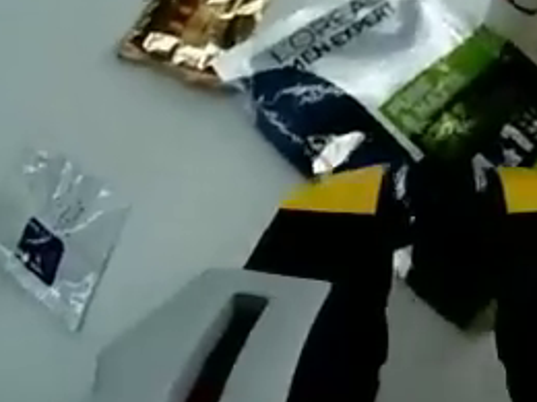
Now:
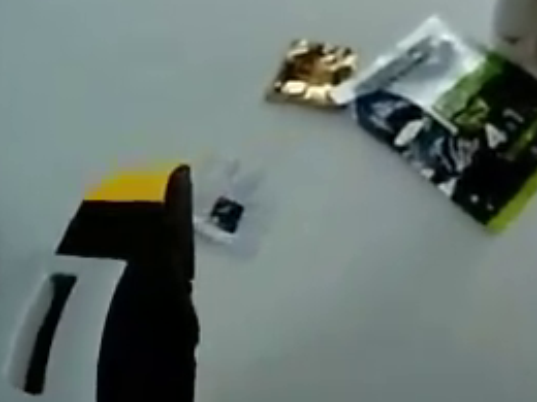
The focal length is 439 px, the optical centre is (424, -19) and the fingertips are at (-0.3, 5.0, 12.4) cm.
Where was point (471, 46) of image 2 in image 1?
[453, 10]
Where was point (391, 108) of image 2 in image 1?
[311, 100]
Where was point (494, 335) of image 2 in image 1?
out of view
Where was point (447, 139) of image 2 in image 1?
[402, 169]
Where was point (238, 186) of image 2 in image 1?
[61, 203]
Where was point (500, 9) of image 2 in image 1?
out of view
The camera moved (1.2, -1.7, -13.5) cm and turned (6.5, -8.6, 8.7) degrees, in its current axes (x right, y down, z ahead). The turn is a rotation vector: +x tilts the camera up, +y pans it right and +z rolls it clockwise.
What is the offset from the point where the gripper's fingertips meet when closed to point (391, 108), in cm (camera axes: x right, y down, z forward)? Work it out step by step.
In image 1: (311, 100)
Lens distortion: small
Corrected for the turn = (311, 100) rotated by (-6.5, 8.6, -8.7) degrees = (399, 163)
Shift in y = 163 - 108 = 55 px
Pixels from centre = 163 - (-19) = 182 px
Depth = (focal length × move down - pixels from centre × move ahead) / shift = (439 × (-1.7) - 182 × (-13.5)) / 55 = (-746.3 - (-2457)) / 55 = 1710.7 / 55 = 31.1 cm
Right of the camera ≈ -2.4 cm
Down from the camera ≈ 9.3 cm
Offset = (right, down, depth) - fingertips = (-2.4, 9.3, 31.1) - (-0.3, 5.0, 12.4) = (-2.1, 4.3, 18.7) cm
Is that point where the fingertips would close? no
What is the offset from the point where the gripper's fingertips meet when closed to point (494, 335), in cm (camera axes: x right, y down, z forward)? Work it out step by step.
In image 1: out of view, so can't triangulate
Depth by eye ≈ 18.1 cm
Right of the camera ≈ 3.9 cm
Down from the camera ≈ 19.6 cm
Offset = (right, down, depth) - fingertips = (3.9, 19.6, 18.1) - (-0.3, 5.0, 12.4) = (4.2, 14.6, 5.7) cm
Is that point where the fingertips would close? no
